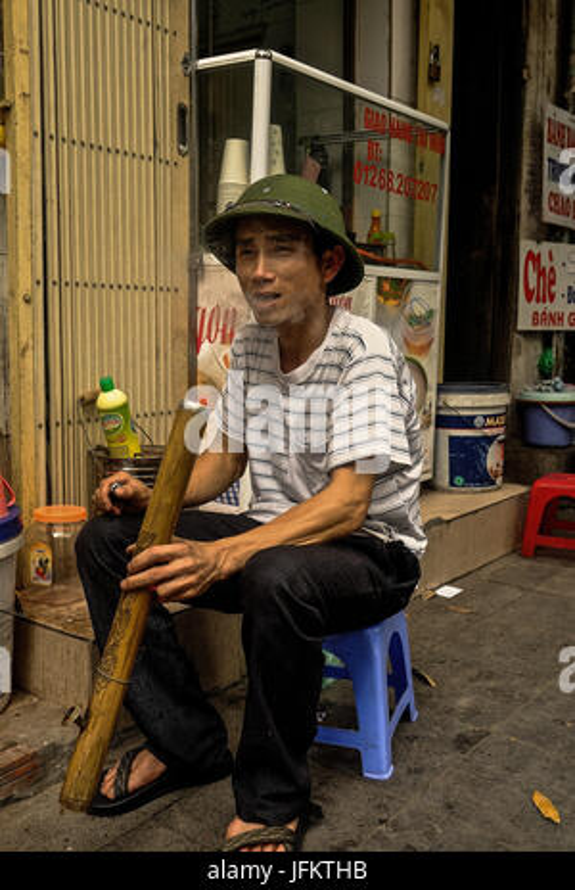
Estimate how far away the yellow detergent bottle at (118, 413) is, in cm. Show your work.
Endpoints: (105, 376), (127, 459)
Actual span ≈ 30.3 cm
Span in pixels = √((127 - 105)² + (459 - 376)²) = 86 px
Focal length ≈ 840 px
Distance = focal length · actual span / span in pixels = 840 · 30.3 / 86 = 296.0 cm
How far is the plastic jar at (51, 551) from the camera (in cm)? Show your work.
Endpoints: (61, 504), (45, 587)
Actual span ≈ 29.0 cm
Span in pixels = √((61 - 45)² + (587 - 504)²) = 85 px
Distance = focal length · actual span / span in pixels = 840 · 29.0 / 85 = 286.6 cm
